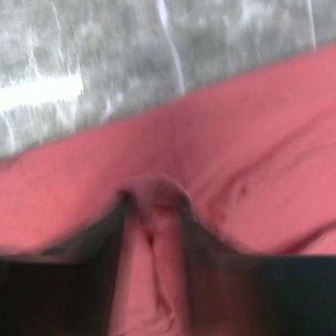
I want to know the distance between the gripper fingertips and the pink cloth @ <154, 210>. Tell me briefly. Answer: 6.0 centimeters from the fingertips.
